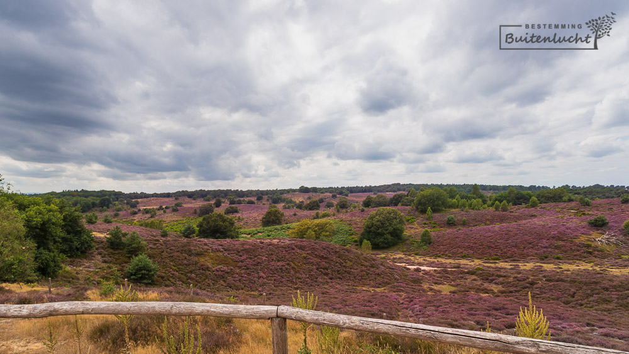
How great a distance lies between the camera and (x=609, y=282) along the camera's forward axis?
2270cm

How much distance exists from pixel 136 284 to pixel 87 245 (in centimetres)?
917

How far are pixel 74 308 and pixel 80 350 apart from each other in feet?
5.10

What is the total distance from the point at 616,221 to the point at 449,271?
40.3 meters

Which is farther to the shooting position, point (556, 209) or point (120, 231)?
point (556, 209)

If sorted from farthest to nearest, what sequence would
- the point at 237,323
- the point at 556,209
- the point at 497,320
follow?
1. the point at 556,209
2. the point at 497,320
3. the point at 237,323

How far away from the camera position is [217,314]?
3744 millimetres

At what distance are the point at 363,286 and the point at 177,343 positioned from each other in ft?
81.0

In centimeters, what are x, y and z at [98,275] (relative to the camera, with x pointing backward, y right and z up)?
(-1895, -1735, -790)

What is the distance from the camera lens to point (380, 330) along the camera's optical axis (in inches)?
131

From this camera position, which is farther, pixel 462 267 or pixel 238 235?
pixel 238 235

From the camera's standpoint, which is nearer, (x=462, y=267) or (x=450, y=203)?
(x=462, y=267)

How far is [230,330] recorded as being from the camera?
619 centimetres

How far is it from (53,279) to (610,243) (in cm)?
7013

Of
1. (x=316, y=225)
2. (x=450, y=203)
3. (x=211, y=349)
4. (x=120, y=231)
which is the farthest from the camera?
(x=450, y=203)

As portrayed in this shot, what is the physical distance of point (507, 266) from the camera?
3403 cm

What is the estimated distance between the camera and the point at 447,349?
483cm

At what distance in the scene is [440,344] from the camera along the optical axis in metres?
5.34

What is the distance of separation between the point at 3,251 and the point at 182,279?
36.8ft

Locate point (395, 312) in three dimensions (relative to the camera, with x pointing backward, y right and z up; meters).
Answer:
(-16.52, 5.70, -9.44)

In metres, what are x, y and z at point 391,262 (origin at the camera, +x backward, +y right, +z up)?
(-38.31, 12.50, -13.83)

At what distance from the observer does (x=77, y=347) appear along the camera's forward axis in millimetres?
4863

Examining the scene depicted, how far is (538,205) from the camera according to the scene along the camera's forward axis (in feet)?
231
